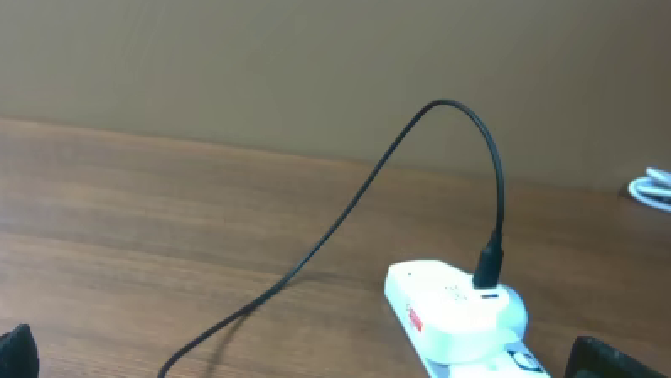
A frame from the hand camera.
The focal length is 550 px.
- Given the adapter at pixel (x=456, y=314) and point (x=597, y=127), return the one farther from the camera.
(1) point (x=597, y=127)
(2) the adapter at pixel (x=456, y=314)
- (1)
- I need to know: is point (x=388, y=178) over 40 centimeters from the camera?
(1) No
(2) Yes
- (2)
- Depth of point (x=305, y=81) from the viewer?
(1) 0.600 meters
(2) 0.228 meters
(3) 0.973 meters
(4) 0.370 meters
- (1)
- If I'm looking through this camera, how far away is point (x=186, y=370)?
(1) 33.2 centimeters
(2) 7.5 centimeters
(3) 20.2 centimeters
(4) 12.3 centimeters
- (1)
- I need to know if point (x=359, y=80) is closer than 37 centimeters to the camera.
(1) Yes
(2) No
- (2)
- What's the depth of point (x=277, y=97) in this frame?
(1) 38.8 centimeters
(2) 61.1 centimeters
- (2)
